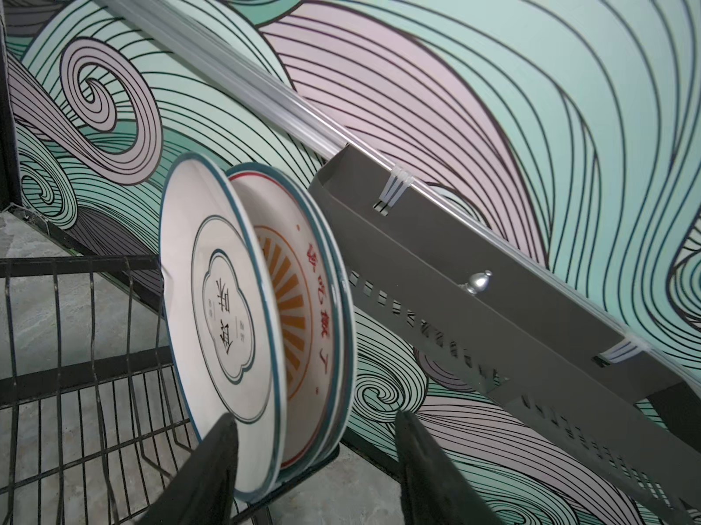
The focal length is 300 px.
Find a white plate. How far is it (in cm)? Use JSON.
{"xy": [223, 320], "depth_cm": 19.5}
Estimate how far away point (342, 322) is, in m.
0.147
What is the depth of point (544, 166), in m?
0.281
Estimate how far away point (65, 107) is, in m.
0.421
